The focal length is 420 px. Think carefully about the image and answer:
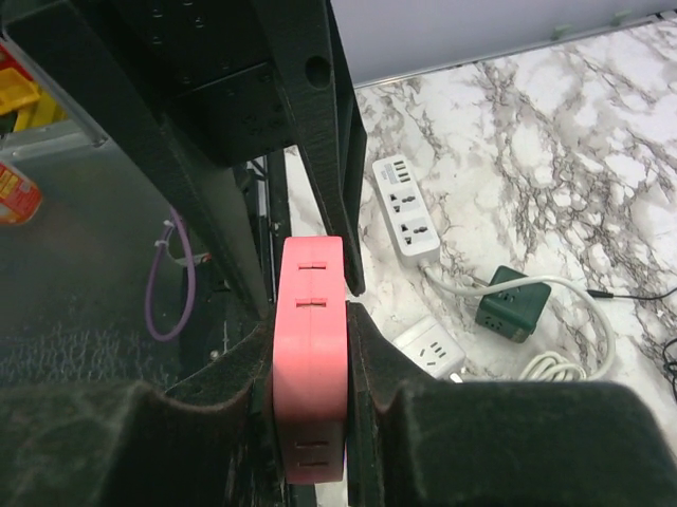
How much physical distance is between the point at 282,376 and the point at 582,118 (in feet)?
2.16

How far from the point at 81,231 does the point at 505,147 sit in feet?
2.14

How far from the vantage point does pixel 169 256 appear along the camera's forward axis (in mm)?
590

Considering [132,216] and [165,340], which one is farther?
[132,216]

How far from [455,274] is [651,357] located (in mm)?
218

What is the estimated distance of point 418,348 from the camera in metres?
0.42

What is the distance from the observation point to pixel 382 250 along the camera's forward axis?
21.32 inches

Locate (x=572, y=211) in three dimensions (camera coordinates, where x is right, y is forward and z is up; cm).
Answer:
(29.4, 52.4, 5.7)

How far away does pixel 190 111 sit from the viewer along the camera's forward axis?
6.16 inches

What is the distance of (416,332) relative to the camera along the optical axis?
425 millimetres

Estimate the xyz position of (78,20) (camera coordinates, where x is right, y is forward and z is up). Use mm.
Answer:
(-69, 107, 62)

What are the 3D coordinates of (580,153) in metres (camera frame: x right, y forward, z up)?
(0.328, 0.564, 0.141)

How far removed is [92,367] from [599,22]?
96.5 cm

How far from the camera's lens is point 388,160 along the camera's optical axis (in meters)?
0.57

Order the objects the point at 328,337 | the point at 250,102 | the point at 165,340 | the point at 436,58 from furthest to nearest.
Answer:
the point at 436,58 > the point at 165,340 > the point at 250,102 > the point at 328,337

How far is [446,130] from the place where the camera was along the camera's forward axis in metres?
0.62

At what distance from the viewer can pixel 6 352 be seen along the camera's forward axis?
1.835ft

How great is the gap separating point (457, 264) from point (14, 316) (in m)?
0.62

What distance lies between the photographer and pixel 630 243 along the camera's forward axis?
491 millimetres

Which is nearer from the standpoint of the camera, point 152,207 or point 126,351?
point 126,351

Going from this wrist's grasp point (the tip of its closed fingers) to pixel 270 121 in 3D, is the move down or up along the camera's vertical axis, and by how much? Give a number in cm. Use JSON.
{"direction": "up", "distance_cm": 7.6}

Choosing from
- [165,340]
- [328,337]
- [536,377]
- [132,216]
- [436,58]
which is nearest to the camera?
[328,337]

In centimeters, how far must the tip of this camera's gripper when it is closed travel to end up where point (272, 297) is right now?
40.3

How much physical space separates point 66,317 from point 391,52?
0.66 metres

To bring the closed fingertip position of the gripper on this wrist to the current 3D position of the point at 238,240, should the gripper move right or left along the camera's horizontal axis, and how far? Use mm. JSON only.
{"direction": "left", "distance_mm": 35}

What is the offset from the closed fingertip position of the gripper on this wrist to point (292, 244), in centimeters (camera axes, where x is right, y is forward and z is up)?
(-0.8, -3.5, 2.3)
